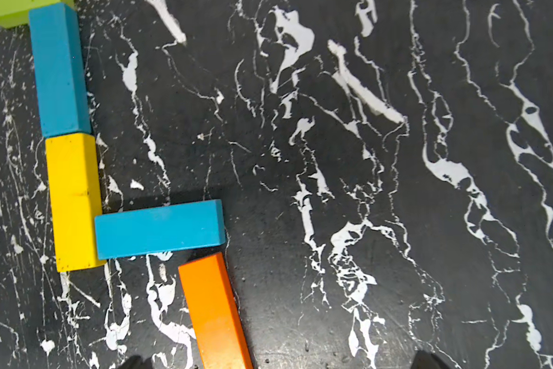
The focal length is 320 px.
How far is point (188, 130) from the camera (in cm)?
23.4
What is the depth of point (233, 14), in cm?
23.2
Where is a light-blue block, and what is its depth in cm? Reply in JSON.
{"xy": [180, 226], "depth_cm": 21.8}
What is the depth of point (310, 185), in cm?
22.4
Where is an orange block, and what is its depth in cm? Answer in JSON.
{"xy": [214, 317], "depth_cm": 21.4}
